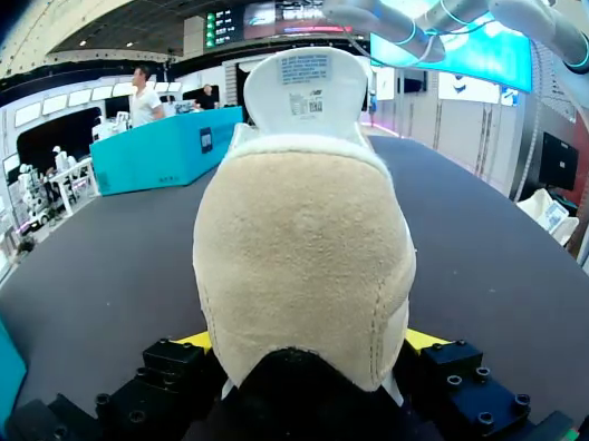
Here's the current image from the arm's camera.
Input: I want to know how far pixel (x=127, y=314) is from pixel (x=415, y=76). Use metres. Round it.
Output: The distance is about 6.18 metres.
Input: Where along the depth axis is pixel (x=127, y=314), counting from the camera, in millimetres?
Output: It's 149 millimetres away.
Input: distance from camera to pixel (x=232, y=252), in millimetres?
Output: The depth is 61 millimetres.
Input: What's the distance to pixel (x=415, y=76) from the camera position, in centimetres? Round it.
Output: Somewhere near 428 centimetres.
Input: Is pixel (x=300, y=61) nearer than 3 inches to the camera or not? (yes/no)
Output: no
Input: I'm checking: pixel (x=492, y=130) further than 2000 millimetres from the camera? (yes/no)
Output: yes
